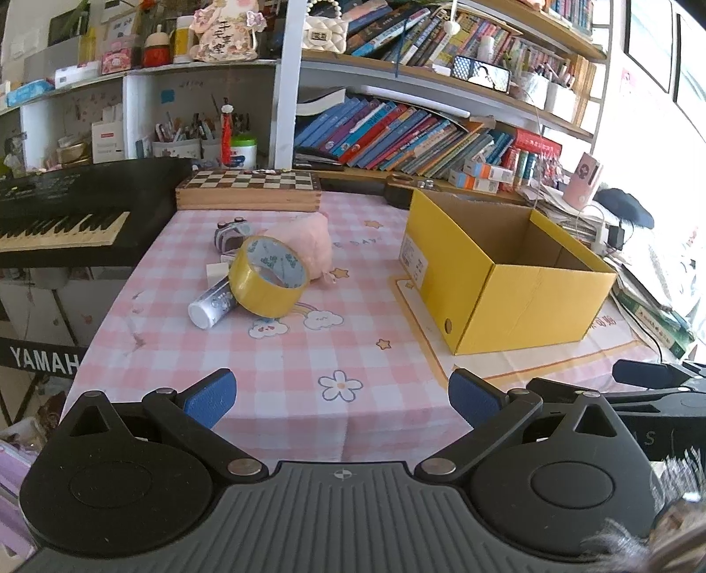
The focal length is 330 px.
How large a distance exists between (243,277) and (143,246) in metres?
0.258

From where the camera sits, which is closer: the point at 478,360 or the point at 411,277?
the point at 478,360

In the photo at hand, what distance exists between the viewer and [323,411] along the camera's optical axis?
26.9cm

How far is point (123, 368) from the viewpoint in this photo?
0.265m

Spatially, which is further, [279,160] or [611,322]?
[279,160]

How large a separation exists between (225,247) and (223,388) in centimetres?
35.5

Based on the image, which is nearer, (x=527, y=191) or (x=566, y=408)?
(x=566, y=408)

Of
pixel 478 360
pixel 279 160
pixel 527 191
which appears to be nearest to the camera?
pixel 478 360

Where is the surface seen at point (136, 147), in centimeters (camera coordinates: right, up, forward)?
(-54.5, 38.9, 69.5)

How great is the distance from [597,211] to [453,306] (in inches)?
28.26

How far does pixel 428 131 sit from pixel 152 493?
0.906m

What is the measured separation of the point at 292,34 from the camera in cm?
52.4

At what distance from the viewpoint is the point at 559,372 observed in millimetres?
334

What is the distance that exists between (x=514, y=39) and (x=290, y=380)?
100.9 centimetres

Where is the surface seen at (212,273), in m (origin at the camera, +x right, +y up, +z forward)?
(-0.153, 0.024, 0.375)

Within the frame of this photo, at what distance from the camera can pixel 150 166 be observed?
619mm

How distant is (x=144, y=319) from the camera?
32.5 centimetres

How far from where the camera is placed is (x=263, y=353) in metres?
0.314

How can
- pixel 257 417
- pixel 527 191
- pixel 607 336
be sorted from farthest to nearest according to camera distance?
pixel 527 191, pixel 607 336, pixel 257 417

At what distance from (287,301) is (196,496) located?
11.66 inches

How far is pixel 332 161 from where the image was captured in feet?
2.498

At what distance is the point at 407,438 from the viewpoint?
30.2cm

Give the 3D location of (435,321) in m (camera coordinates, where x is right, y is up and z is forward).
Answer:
(0.113, -0.033, 0.386)
